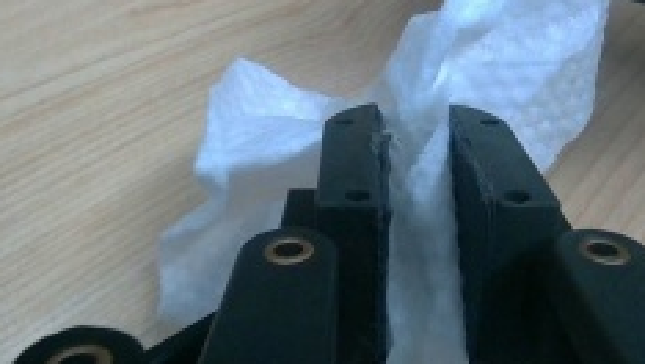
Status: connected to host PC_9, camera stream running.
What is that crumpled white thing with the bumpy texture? A wipe or tissue
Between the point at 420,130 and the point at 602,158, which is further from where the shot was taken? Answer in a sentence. I think the point at 602,158.
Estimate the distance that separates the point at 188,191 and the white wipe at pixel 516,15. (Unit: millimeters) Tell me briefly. 96 millimeters
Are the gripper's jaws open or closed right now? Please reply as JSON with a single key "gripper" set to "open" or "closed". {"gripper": "open"}
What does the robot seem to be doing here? It seems to be picking up or handling a crumpled white wipe on a wooden surface.
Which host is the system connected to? The system is connected to host PC_9.
